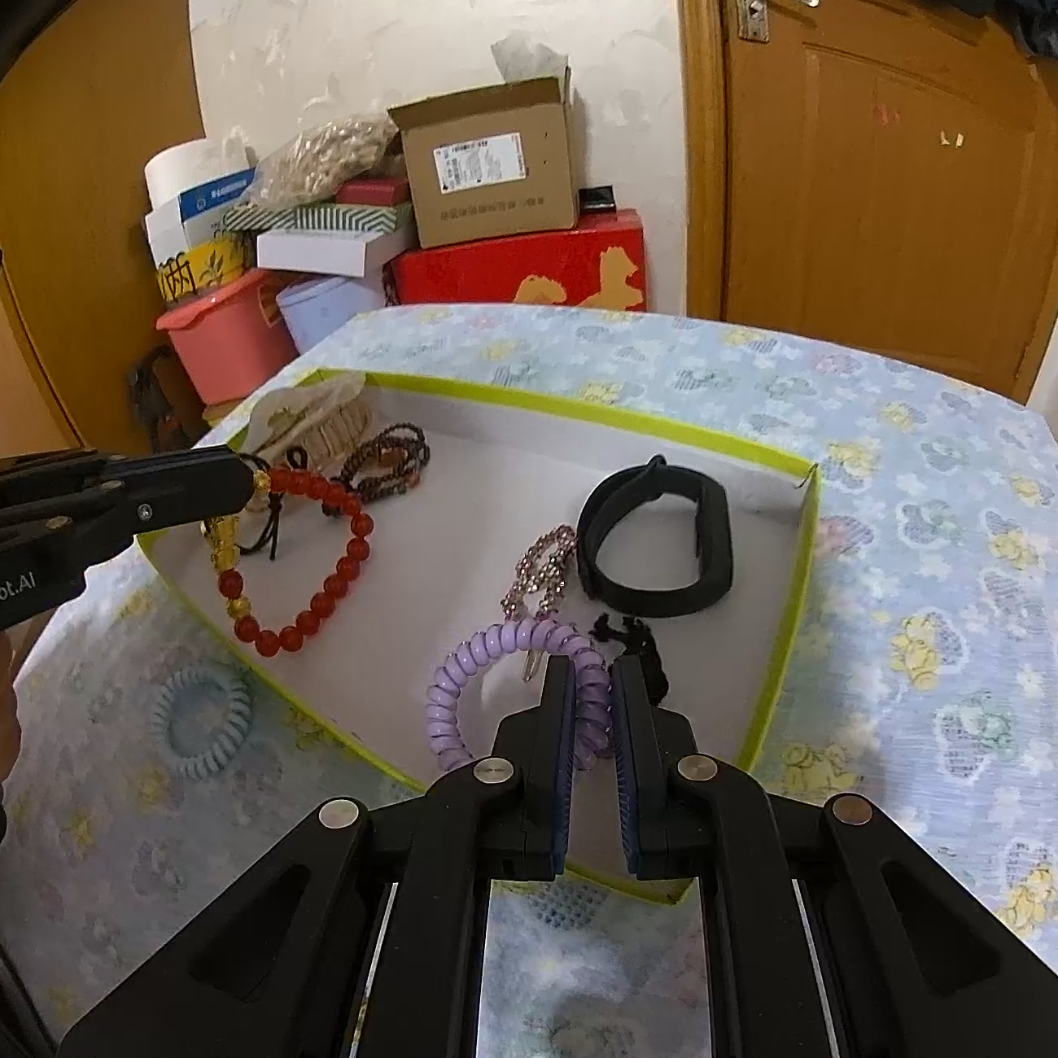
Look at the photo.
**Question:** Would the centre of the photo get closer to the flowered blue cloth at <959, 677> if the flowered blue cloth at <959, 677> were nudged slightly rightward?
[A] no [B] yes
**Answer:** A

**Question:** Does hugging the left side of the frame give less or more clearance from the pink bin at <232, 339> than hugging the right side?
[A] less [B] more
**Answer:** A

